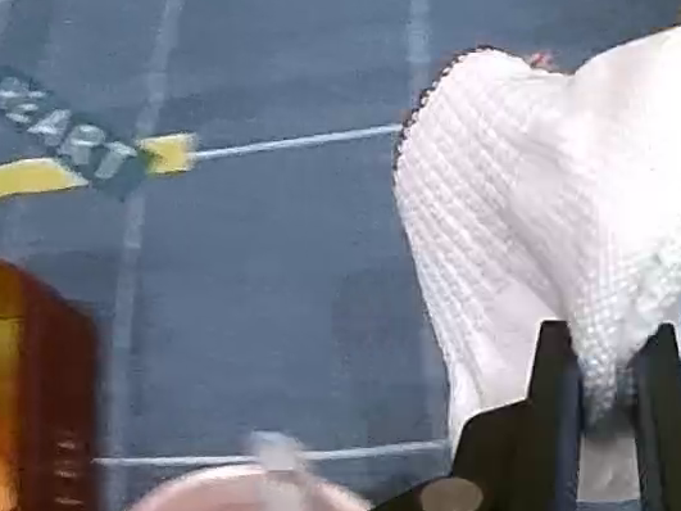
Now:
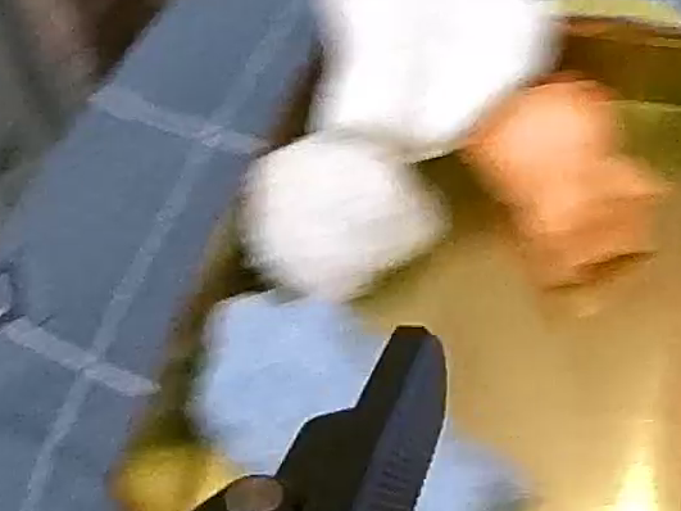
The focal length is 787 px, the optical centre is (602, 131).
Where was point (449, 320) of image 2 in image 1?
out of view
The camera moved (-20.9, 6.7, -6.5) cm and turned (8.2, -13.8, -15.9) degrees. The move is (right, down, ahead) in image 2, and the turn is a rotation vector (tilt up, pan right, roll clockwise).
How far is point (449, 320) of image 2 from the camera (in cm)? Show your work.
Match in image 1: out of view, so can't triangulate
Depth by eye ≈ 28.6 cm
